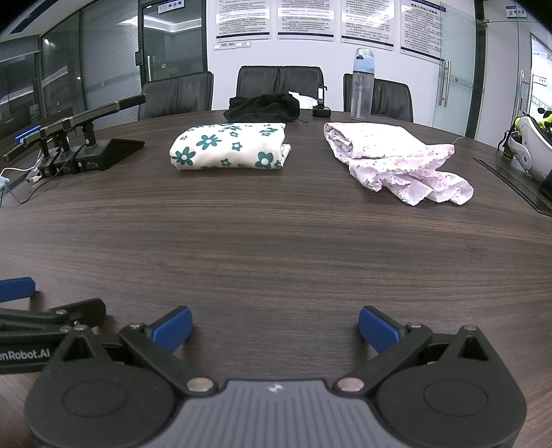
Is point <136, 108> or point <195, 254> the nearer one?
point <195, 254>
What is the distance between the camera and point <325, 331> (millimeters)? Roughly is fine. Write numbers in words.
one hundred forty-nine millimetres
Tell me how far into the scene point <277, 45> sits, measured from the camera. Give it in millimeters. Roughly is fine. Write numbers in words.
two thousand one hundred twenty-one millimetres
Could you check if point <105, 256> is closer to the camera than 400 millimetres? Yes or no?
yes
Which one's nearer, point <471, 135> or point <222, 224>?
point <222, 224>
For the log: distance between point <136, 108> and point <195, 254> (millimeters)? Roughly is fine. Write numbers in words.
three thousand four hundred fifty-seven millimetres
